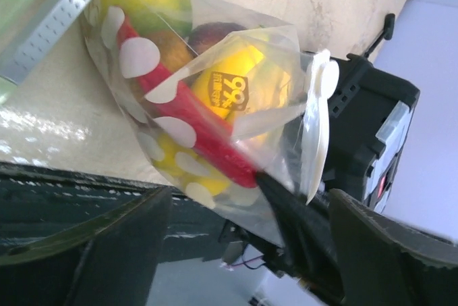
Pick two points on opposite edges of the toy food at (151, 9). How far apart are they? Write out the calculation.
Real size ~ 6.7 cm
Edge pixels: (100, 9), (191, 9)
Size in pixels = 191 - 100 = 91 px
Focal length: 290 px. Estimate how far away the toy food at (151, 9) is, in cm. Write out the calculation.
Distance from the camera = focal length * real size / size in pixels = 290 * 6.7 / 91 = 21.4 cm
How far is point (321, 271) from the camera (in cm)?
19.8
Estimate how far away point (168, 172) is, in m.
0.246
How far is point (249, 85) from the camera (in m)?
0.177
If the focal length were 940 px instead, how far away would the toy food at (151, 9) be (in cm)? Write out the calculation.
Distance from the camera = focal length * real size / size in pixels = 940 * 6.7 / 91 = 69.2 cm
